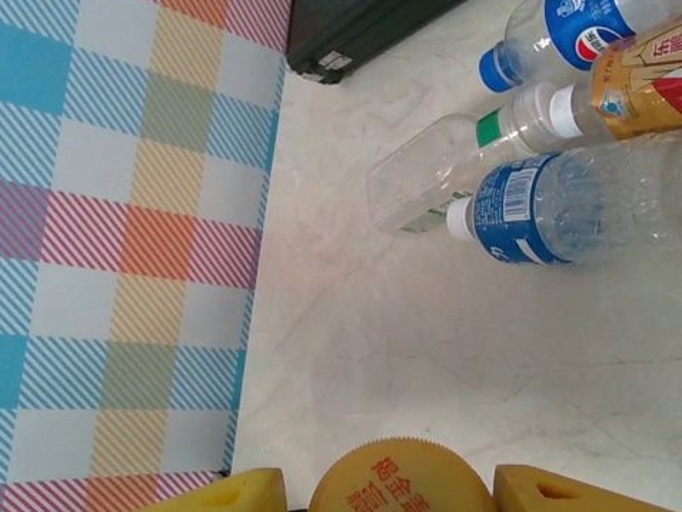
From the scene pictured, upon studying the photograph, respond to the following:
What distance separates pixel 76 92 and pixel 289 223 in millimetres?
298

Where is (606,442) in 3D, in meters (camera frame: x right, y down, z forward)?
(0.150, 0.105, 0.302)

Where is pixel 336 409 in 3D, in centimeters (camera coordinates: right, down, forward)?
(-0.4, 15.0, 54.3)

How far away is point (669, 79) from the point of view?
24.6 centimetres

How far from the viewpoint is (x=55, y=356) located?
687 mm

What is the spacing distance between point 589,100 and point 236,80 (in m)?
0.61

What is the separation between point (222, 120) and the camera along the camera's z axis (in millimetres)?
795

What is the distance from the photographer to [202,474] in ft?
2.56

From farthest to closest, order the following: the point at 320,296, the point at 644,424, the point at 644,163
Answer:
1. the point at 320,296
2. the point at 644,424
3. the point at 644,163

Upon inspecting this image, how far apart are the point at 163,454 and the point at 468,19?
0.64m

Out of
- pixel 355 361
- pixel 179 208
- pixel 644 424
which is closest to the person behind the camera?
pixel 644 424

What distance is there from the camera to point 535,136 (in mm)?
333

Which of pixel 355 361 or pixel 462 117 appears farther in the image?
pixel 355 361

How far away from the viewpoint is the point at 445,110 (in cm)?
47.2

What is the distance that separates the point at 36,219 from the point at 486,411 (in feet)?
1.85

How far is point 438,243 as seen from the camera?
454 mm

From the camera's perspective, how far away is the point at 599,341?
316 mm

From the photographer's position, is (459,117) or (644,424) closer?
(644,424)

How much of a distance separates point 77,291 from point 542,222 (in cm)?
59.1

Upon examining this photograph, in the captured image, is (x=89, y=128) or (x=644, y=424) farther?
(x=89, y=128)

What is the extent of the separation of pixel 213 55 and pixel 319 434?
528 millimetres

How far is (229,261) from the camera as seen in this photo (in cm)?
80.0

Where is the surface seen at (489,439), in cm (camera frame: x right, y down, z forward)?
(10.2, 12.7, 37.5)
